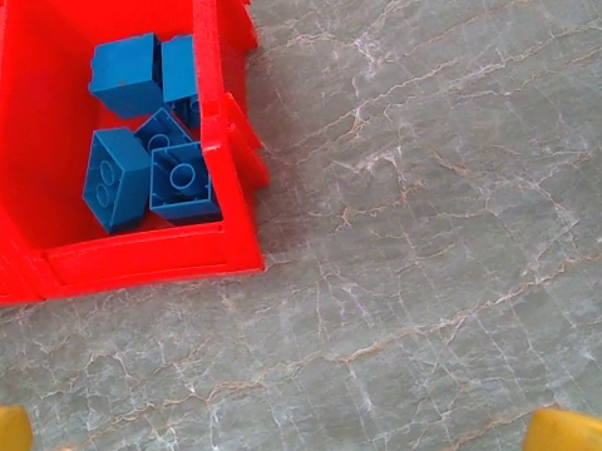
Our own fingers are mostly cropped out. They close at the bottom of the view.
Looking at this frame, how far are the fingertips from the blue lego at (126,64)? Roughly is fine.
The gap is 10 in.
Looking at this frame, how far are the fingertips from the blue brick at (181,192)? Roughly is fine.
The gap is 7 in.
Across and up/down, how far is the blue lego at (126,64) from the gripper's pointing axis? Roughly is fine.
Move 3 in left and 2 in up.
